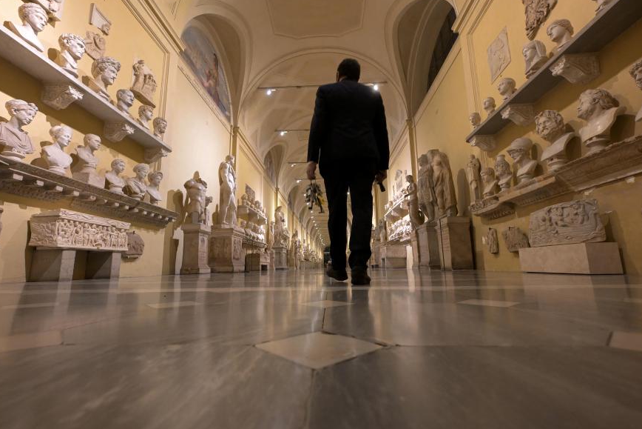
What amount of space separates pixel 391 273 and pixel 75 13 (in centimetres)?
568

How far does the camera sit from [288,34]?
10.1 meters

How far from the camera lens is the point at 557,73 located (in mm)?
3479

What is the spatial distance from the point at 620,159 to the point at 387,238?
35.7 feet

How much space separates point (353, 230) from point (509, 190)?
3139 mm

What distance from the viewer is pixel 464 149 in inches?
265

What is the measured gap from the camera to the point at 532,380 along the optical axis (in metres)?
0.39

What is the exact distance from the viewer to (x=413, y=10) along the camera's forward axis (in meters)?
9.06

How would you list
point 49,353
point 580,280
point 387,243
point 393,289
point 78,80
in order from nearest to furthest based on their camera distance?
point 49,353 < point 393,289 < point 580,280 < point 78,80 < point 387,243

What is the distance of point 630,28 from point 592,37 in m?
0.27

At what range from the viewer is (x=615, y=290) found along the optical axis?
1.50 meters

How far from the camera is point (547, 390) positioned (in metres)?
0.36

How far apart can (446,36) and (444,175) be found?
4038 millimetres

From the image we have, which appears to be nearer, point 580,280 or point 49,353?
point 49,353

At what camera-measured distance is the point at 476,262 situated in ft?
19.9

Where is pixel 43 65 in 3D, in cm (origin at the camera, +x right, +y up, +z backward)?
(-306, 164, -349)

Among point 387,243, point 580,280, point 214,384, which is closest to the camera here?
point 214,384

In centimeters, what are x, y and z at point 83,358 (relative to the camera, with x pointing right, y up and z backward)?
(-37, -22, -50)

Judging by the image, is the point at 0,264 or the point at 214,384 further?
the point at 0,264

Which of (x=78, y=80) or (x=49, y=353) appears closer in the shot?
(x=49, y=353)

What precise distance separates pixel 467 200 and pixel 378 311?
649cm

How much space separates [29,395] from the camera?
0.34 meters

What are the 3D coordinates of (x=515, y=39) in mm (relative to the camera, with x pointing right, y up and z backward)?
(2830, 2547, -4762)
